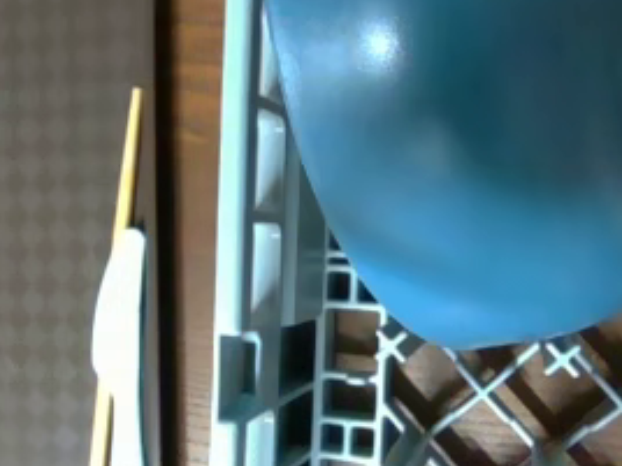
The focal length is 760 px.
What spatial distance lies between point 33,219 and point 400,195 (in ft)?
0.945

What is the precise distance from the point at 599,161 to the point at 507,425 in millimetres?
192

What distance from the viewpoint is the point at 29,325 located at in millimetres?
387

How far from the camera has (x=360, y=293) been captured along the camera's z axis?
32.9 centimetres

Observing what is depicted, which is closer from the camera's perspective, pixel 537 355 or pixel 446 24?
pixel 446 24

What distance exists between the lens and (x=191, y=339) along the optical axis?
0.362 metres

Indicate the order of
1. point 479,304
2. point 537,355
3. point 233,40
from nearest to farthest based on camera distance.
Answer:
point 479,304
point 233,40
point 537,355

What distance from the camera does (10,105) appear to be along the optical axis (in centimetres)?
38.9

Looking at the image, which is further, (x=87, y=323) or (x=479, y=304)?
(x=87, y=323)

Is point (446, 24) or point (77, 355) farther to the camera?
point (77, 355)

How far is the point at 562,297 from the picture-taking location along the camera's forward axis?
166 millimetres

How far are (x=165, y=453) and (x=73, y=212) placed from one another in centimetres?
13.0

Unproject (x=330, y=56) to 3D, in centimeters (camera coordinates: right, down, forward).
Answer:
(0.3, -3.1, 13.6)

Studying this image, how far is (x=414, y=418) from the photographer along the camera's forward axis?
0.330 meters

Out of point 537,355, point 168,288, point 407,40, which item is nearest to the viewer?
point 407,40

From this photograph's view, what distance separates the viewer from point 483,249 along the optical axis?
0.154 m

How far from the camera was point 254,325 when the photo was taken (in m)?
0.267

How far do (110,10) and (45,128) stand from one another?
6.8 centimetres

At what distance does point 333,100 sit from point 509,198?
0.130 feet

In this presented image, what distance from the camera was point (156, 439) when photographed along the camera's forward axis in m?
0.359

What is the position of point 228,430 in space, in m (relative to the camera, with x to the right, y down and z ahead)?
(-0.028, 0.067, 0.252)

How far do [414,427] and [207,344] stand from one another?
10.6 cm

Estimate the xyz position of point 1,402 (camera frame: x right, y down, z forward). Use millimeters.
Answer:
(-165, 90, 392)
